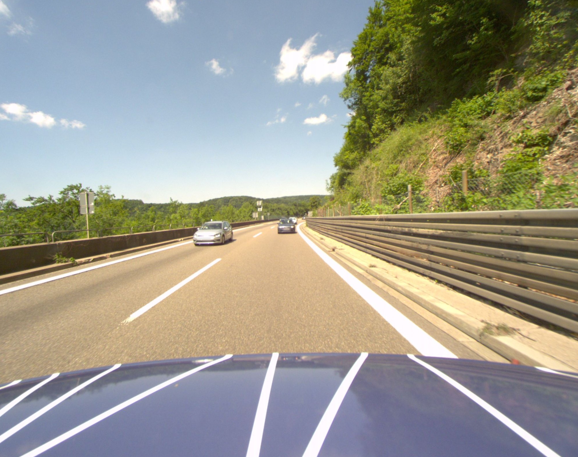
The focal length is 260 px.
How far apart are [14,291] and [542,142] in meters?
13.5

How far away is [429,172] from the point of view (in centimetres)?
1222

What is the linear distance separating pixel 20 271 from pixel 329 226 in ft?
46.7

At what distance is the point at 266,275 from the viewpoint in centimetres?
758

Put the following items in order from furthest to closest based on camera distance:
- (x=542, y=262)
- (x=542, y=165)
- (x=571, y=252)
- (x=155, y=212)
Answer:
(x=155, y=212)
(x=542, y=165)
(x=542, y=262)
(x=571, y=252)

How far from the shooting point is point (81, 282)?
734 cm

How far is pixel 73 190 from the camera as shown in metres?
22.4

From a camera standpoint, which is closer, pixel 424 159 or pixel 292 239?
pixel 424 159

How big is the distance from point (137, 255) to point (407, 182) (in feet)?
41.1

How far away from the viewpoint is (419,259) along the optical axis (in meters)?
5.91

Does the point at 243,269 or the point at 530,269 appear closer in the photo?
the point at 530,269

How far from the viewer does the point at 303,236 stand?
867 inches

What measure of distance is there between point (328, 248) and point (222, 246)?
6410mm

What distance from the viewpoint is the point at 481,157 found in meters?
9.08

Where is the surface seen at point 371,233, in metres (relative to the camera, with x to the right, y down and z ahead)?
(2.64, 0.15, 8.72)

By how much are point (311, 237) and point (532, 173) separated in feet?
49.9

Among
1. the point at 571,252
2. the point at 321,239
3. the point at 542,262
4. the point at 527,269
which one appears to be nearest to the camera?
the point at 571,252

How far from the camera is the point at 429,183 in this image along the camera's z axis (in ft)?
38.4

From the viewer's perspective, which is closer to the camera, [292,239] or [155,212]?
[292,239]

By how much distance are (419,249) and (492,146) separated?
4925 millimetres

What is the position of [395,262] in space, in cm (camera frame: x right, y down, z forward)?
(272, 86, 700)

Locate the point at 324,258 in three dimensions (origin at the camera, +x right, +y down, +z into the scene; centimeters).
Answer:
(137, 119, 1055)

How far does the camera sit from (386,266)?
7.72 meters
